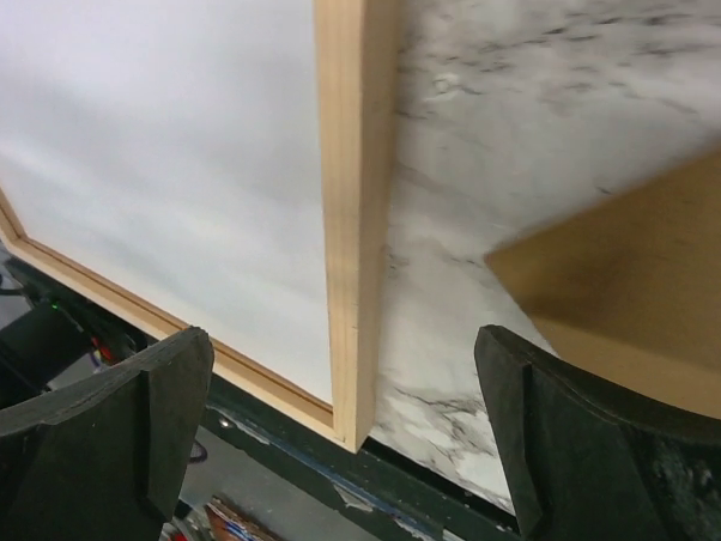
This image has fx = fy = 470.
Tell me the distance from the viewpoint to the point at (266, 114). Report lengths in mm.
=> About 174 mm from the camera.
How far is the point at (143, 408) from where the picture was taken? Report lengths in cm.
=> I'd say 10.2 cm.
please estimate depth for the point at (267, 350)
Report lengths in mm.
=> Approximately 282 mm.
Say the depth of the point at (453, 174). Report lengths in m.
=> The depth is 0.147 m.
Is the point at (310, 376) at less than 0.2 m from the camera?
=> No
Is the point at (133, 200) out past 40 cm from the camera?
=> No
